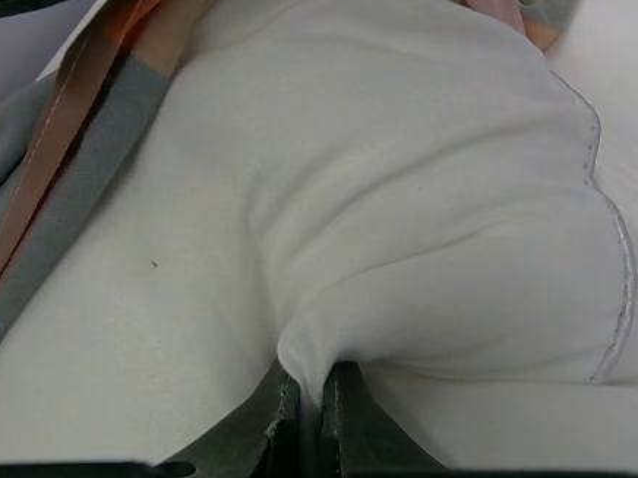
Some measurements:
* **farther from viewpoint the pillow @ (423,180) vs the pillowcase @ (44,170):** pillowcase
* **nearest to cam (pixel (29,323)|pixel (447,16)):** pixel (447,16)
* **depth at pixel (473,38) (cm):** 14.6
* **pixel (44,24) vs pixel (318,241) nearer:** pixel (318,241)
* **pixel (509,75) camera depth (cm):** 14.6
